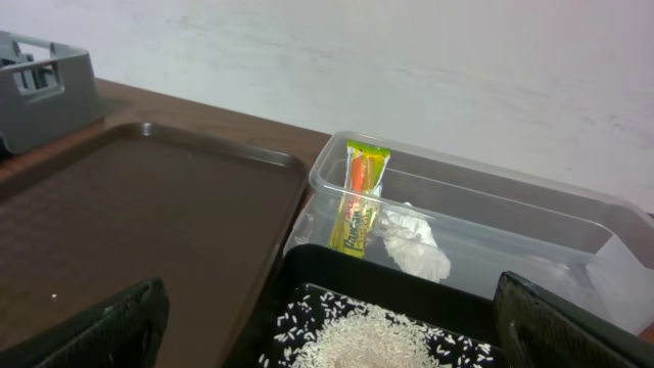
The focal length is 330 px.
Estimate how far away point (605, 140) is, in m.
0.515
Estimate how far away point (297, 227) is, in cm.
35.5
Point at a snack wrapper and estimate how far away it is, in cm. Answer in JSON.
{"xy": [369, 156], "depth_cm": 35.0}
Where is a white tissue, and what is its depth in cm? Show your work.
Position in the image: (412, 246)
Endpoints: (391, 256), (432, 233)
Size in pixels = sqrt((432 - 391)^2 + (256 - 233)^2) = 47 px
Real size ≈ 4.6 cm
Depth = focal length * real size / size in pixels = 330 * 4.6 / 47 = 32.3 cm
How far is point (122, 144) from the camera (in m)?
0.468
